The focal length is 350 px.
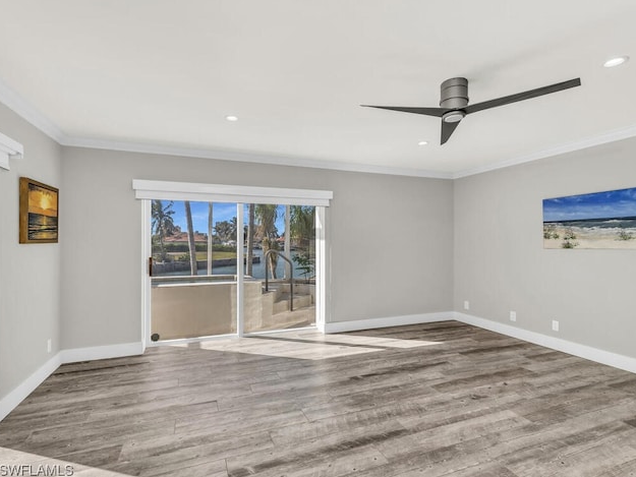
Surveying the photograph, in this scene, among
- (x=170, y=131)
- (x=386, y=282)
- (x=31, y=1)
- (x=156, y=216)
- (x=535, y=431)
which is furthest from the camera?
(x=386, y=282)

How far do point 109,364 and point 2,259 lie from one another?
5.47ft

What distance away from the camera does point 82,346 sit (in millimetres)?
3857

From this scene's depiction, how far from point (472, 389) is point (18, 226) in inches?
162

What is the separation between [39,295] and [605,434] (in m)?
4.73

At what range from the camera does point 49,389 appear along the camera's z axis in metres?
3.15

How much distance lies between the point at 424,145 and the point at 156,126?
116 inches

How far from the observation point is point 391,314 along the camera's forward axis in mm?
5361

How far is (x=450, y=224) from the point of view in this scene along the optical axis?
5.75m

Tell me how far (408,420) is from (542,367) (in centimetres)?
197

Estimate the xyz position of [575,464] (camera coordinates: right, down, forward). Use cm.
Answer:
(157, 138, 210)

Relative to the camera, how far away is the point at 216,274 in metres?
4.67

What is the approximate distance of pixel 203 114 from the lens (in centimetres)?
312

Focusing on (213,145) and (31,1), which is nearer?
(31,1)

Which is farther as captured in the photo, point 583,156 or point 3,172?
point 583,156

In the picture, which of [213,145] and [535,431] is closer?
[535,431]

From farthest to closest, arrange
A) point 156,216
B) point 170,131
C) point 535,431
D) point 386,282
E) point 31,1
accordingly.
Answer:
1. point 386,282
2. point 156,216
3. point 170,131
4. point 535,431
5. point 31,1

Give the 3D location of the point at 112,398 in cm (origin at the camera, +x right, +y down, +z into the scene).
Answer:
(-177, 137, 299)

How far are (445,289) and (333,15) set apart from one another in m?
4.87

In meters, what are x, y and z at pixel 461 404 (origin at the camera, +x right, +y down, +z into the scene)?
(1.19, 1.37, 2.85)

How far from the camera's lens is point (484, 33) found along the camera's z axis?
73.6 inches

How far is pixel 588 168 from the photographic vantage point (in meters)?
3.85

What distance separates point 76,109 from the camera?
9.87 ft
